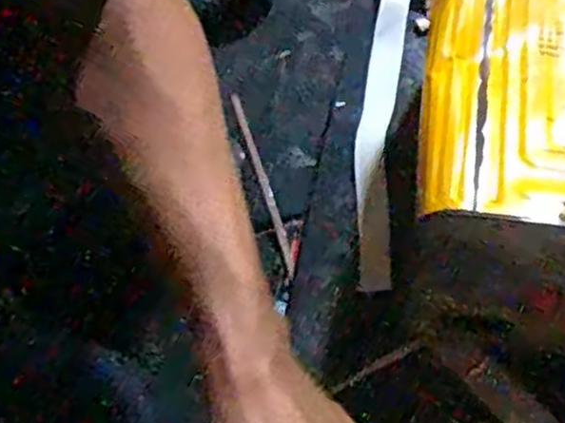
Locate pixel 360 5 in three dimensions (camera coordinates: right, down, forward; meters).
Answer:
(0.073, -0.195, 0.664)

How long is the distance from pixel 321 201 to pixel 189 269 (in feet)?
0.85

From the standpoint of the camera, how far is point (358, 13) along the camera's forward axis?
663 millimetres

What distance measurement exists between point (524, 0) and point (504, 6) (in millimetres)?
13

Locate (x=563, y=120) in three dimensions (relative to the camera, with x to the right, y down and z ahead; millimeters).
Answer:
(140, -45, 346)

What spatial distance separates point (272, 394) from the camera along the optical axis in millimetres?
350

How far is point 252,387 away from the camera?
1.138 feet

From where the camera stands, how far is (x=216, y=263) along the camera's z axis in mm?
361

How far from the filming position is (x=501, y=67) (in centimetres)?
36.2

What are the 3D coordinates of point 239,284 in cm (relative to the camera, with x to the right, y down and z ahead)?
(-2.0, 3.4, 36.4)

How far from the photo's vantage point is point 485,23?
0.37m

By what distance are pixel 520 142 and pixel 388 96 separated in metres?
0.29

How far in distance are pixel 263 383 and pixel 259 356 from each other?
0.01m

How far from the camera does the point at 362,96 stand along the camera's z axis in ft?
2.04

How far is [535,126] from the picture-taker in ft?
1.14

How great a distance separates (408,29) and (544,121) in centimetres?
31.3

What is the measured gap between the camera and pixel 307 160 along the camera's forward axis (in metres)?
0.62
